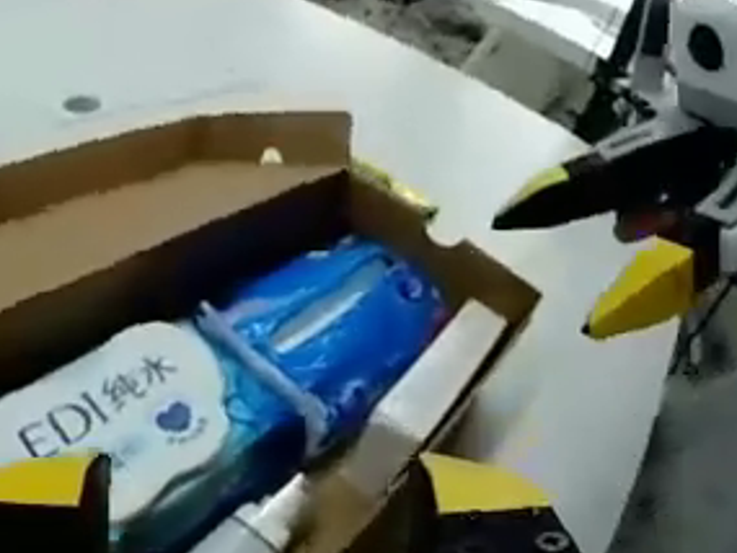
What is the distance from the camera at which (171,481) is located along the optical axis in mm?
190

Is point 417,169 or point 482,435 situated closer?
point 482,435

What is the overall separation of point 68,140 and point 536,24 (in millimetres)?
2215

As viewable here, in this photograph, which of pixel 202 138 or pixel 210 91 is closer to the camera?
pixel 202 138

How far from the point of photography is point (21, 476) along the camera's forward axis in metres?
0.087

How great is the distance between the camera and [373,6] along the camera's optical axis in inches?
181.12

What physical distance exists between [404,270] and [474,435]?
11.5cm

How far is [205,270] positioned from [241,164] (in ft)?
0.486

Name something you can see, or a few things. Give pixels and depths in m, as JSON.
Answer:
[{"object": "blue soft pack", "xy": [332, 324], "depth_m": 0.289}, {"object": "flat pale carton", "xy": [430, 381], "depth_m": 0.272}, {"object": "shoe box", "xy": [171, 288], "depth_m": 0.264}]

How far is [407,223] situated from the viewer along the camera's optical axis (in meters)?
0.350

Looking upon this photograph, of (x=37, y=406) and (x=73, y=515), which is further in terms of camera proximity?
(x=37, y=406)

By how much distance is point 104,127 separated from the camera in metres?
0.462

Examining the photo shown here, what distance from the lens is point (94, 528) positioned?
0.085 metres

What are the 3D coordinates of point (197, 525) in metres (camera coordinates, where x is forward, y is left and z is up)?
(0.205, 0.066, -0.106)

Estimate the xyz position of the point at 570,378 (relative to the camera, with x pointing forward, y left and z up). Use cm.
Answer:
(40.7, -16.1, -8.0)

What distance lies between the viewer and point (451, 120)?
2.434 feet

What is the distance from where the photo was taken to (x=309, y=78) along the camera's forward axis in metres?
0.707

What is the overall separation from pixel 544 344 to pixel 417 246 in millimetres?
156
